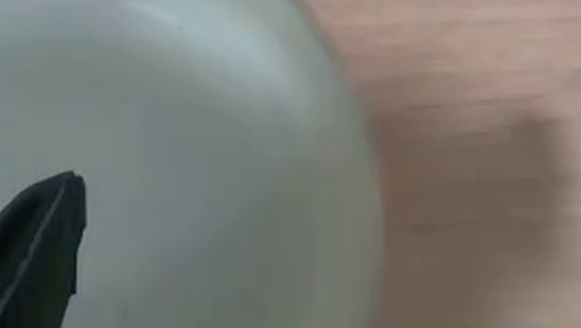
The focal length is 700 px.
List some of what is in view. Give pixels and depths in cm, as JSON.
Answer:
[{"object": "shallow pale dish", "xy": [177, 145], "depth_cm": 16.9}]

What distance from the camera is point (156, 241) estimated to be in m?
0.17

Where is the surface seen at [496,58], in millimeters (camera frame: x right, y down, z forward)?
(50, -25, 170)

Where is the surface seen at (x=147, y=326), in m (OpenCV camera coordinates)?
(-0.034, 0.039, 0.164)

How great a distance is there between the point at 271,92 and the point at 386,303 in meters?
0.06

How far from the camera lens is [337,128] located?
0.17 metres

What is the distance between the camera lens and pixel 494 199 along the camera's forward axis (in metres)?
0.16

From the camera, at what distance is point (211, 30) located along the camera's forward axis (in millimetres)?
177

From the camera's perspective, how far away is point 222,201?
165 millimetres

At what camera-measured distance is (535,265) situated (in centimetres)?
15.6

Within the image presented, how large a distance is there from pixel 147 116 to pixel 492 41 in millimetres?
86

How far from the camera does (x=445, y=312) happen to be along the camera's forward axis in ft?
0.51

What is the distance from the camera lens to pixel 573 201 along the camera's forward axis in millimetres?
159

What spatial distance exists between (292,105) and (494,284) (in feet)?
0.21

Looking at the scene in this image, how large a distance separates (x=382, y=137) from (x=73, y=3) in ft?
0.28
